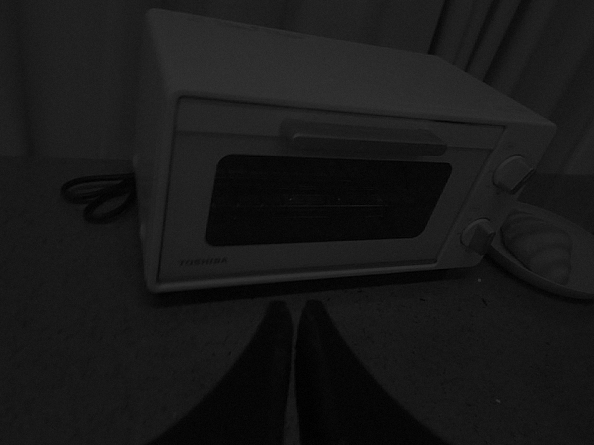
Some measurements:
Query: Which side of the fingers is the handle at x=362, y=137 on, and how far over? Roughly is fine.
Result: 0.05 meters to the right.
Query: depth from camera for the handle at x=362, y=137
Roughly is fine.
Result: 0.34 meters.
